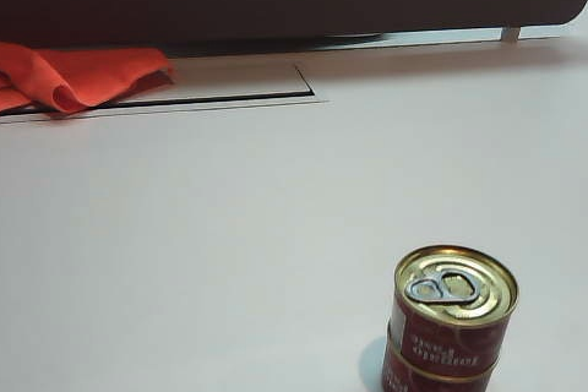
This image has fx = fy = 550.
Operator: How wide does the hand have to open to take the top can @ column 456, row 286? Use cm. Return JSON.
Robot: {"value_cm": 5.3}
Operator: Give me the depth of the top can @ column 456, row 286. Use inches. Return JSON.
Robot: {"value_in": 9.8}
